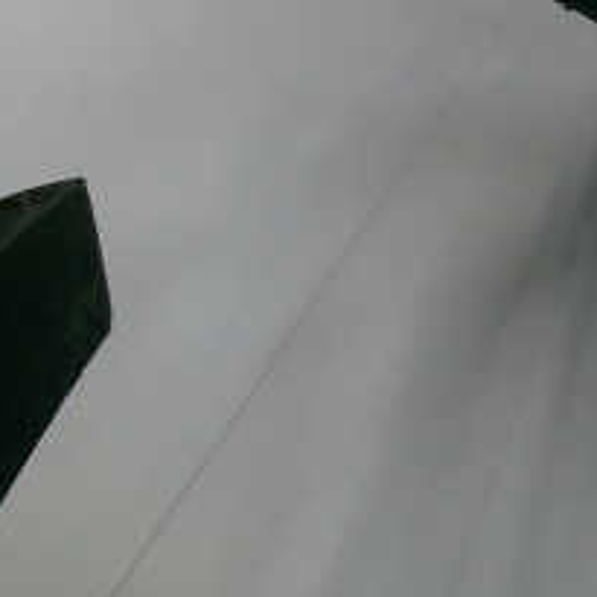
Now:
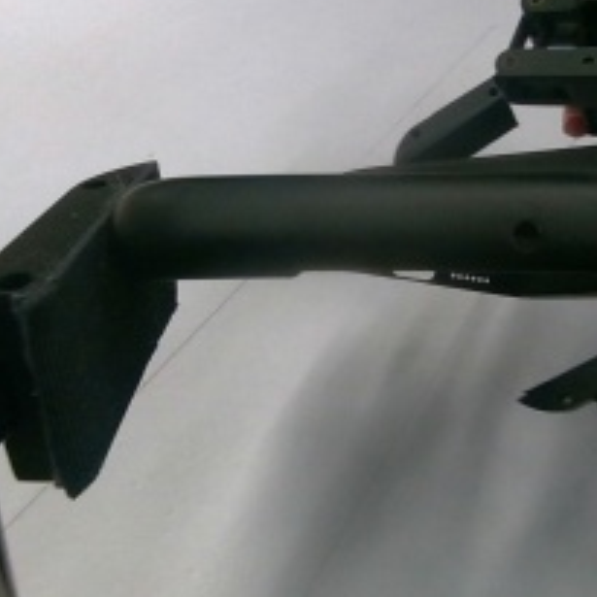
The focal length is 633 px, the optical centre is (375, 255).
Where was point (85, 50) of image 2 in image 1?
[154, 64]
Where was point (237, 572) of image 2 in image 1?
[404, 516]
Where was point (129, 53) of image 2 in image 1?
[194, 60]
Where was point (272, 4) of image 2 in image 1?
out of view
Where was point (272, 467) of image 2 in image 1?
[415, 415]
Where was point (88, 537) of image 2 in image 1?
[257, 500]
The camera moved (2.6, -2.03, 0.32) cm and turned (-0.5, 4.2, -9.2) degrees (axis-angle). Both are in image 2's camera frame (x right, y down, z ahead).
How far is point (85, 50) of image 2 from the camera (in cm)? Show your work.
Match in image 1: (154, 64)
Lens distortion: small
Corrected for the turn = (154, 64) rotated by (0.5, -4.2, 9.2) degrees = (135, 15)
Disparity in x = 135 - 85 = 50 px
Pixels from centre = 135 - 375 = -240 px
Depth = (focal length * move right - pixels from centre * move ahead) / disparity = (633 * 2.6 - (-240) * 0.32) / 50 = (1645.8 - (-76.8)) / 50 = 1722.6 / 50 = 34.5 cm
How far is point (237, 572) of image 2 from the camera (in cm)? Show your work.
Match in image 1: (404, 516)
Lens distortion: small
Corrected for the turn = (404, 516) rotated by (0.5, -4.2, 9.2) degrees = (316, 508)
Disparity in x = 316 - 237 = 79 px
Pixels from centre = 316 - 375 = -59 px
Depth = (focal length * move right - pixels from centre * move ahead) / disparity = (633 * 2.6 - (-59) * 0.32) / 79 = (1645.8 - (-18.88)) / 79 = 1664.68 / 79 = 21.1 cm
